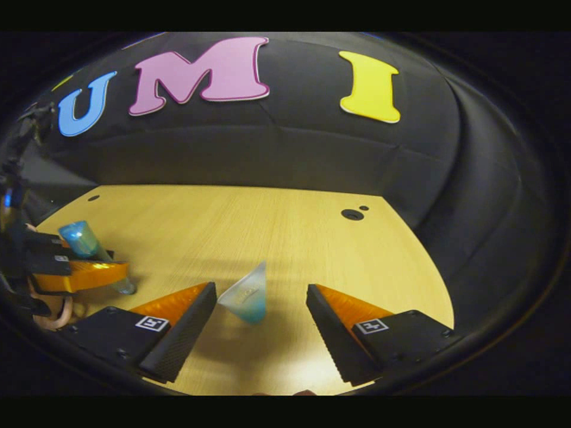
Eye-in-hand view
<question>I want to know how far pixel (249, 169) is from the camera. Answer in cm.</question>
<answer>50.5 cm</answer>
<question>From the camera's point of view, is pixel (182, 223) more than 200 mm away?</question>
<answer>yes</answer>
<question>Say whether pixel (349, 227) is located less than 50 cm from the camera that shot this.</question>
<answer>yes</answer>
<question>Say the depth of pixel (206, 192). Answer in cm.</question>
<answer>47.4 cm</answer>
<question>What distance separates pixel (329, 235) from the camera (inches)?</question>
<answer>13.0 in</answer>
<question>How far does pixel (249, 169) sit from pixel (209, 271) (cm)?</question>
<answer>36.6 cm</answer>
